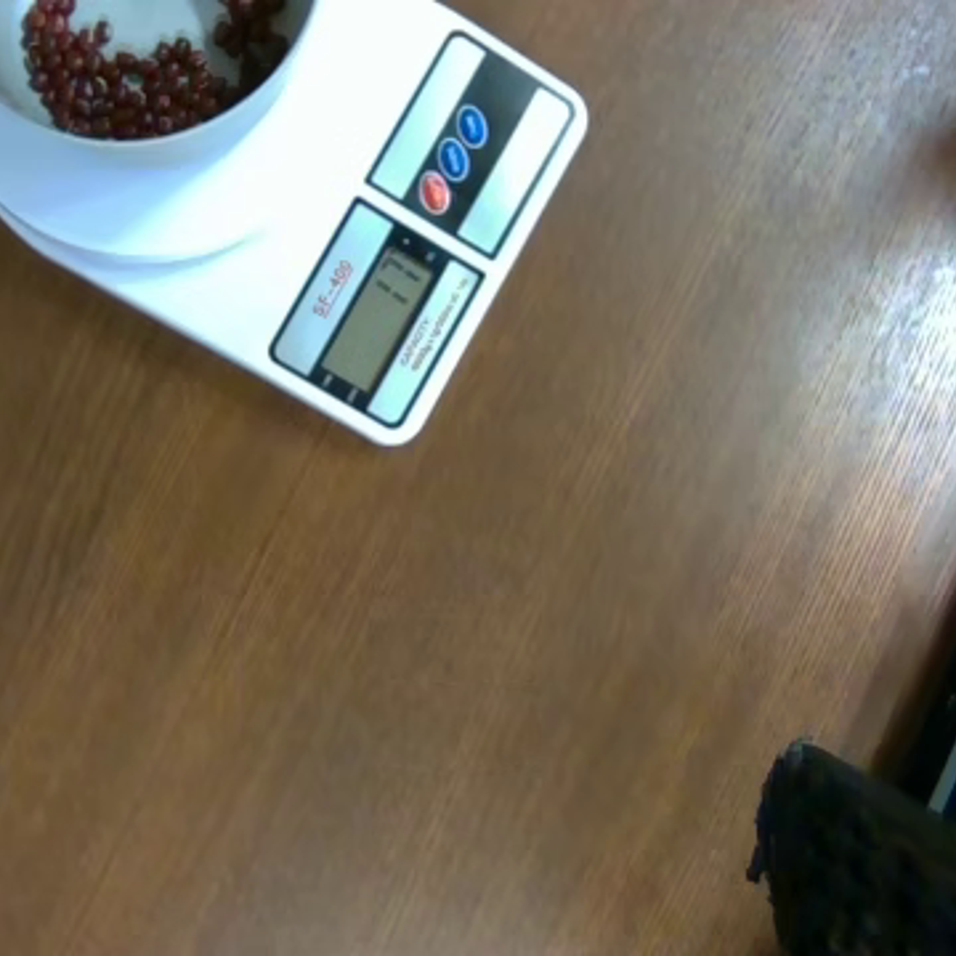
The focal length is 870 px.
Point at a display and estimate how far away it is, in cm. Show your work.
Position in the image: (391, 296)
Endpoints: (343, 380), (413, 259)
Apparent size = √((413 - 343)² + (380 - 259)²) = 140 px
Actual size ≈ 5.2 cm
Depth = focal length × actual size / apparent size = 870 × 5.2 / 140 = 32.3 cm
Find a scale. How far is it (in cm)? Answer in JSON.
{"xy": [314, 248], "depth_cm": 31.2}
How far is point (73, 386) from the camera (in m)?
0.331
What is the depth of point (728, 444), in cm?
33.5
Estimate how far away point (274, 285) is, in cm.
31.1
